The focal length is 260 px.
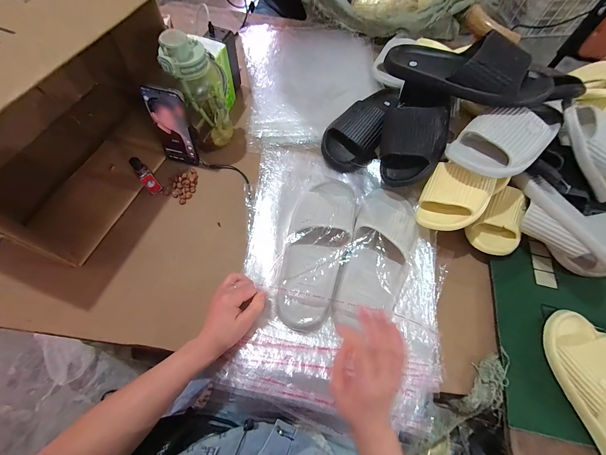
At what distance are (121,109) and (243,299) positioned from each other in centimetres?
51.8

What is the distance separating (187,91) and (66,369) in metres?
1.085

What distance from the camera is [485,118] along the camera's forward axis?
0.440m

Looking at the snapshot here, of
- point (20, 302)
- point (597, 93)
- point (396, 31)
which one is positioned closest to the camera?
point (20, 302)

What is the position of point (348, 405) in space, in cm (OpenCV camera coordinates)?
(5.6, 21.9, 32.2)

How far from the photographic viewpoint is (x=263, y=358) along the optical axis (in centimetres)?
40.5

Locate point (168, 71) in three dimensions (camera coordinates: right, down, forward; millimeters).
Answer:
(-214, -249, 416)

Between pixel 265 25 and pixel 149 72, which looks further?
pixel 265 25

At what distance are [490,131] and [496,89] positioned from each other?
0.221 feet

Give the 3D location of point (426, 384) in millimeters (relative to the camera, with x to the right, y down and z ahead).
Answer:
(190, 242, 404)

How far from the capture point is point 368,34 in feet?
2.504

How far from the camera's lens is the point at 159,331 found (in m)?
0.521

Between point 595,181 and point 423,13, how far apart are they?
622 mm

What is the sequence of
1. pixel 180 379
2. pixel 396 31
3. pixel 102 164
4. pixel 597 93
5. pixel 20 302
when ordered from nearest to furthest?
pixel 180 379 → pixel 20 302 → pixel 102 164 → pixel 597 93 → pixel 396 31

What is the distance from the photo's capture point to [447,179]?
46.6cm

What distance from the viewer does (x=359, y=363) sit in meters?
0.316

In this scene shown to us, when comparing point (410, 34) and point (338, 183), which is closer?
point (338, 183)

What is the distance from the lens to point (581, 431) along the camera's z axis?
39.3cm

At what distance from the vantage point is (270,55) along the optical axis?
70.9 cm

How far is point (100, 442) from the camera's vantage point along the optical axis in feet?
1.050

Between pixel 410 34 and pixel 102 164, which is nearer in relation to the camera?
pixel 102 164

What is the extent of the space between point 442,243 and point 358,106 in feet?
1.109

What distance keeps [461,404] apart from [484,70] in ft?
1.786
